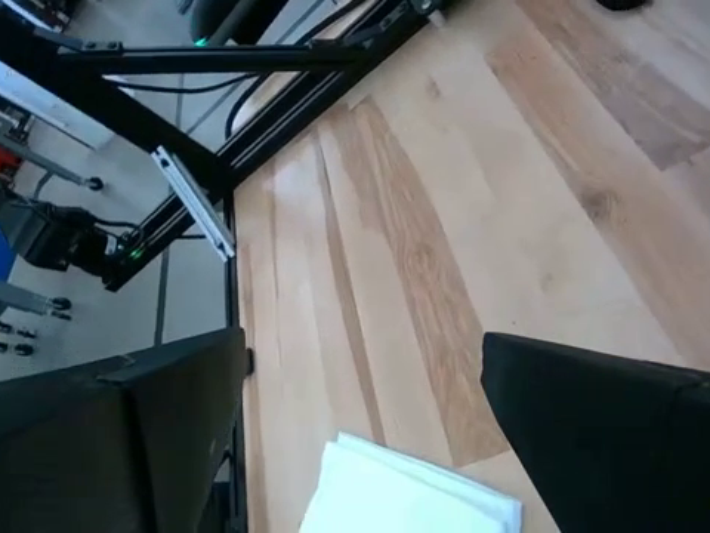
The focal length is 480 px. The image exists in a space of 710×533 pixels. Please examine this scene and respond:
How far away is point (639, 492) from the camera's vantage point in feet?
0.230

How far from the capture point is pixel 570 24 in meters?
0.379

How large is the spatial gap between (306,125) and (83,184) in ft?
13.720

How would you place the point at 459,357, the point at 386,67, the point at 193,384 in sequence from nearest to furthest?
1. the point at 193,384
2. the point at 459,357
3. the point at 386,67

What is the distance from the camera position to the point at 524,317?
12.07 inches

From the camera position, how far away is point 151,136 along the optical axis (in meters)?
0.536

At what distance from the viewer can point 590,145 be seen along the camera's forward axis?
327 millimetres

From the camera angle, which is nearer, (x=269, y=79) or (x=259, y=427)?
(x=259, y=427)

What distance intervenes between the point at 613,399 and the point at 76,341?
11.699 ft

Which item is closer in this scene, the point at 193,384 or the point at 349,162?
the point at 193,384

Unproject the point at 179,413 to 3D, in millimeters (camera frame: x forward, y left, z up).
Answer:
(75, 28, -24)

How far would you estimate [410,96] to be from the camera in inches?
18.32

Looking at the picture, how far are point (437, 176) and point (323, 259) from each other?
5.05 inches

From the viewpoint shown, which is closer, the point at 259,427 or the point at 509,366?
the point at 509,366

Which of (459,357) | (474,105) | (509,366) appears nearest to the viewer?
(509,366)

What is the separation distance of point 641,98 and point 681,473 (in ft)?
1.049

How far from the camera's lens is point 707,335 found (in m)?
0.246

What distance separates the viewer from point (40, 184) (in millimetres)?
4278

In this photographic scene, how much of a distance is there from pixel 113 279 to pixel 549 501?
742mm

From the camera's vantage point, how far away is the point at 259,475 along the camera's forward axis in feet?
1.273

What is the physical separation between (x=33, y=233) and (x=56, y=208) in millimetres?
47

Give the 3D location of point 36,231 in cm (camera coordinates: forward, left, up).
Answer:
(61.5, 43.3, 4.7)

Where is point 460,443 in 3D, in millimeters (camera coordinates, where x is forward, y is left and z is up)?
(299, -65, -109)
